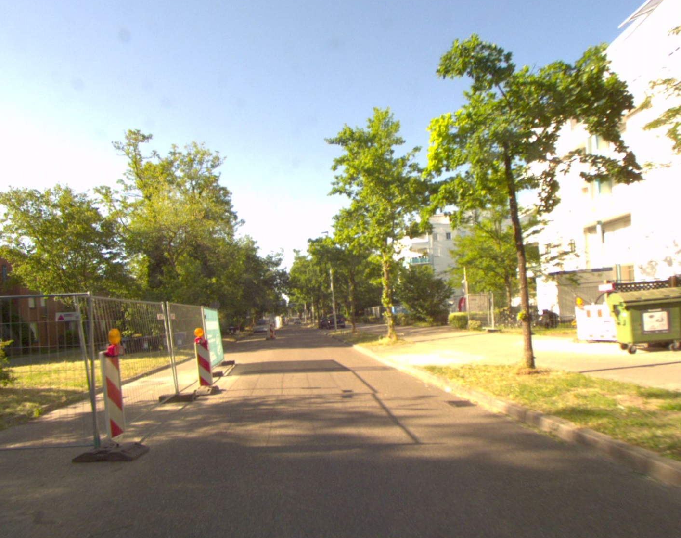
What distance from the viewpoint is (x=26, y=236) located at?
2138 cm

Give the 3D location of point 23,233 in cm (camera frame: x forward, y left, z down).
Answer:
(2170, 1638, -177)

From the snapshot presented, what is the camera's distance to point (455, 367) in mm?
11696

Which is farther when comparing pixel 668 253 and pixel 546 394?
pixel 668 253

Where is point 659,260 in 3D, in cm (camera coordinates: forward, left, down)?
(2538, -1712, -27)

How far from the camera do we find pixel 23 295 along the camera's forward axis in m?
33.0

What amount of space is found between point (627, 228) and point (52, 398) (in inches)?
1236

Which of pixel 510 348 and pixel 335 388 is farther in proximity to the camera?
pixel 510 348

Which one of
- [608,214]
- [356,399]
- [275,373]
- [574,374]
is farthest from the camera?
[608,214]

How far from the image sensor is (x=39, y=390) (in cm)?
1120

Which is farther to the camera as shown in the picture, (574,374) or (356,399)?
(574,374)

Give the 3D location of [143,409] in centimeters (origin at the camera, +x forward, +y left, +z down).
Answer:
(833, 403, 285)

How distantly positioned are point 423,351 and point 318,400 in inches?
352

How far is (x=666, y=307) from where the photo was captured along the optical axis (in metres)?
10.4

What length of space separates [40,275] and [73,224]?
3.33 metres

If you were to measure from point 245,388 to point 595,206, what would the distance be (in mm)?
27755

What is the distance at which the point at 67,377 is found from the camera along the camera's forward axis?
1414 centimetres

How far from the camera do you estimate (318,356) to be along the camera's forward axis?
17166 millimetres

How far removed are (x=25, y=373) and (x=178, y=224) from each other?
1065cm

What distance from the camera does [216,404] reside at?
329 inches

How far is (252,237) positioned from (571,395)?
194ft

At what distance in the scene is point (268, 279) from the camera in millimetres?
62357

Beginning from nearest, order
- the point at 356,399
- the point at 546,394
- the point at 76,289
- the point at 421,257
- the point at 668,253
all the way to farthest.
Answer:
the point at 546,394 → the point at 356,399 → the point at 76,289 → the point at 668,253 → the point at 421,257
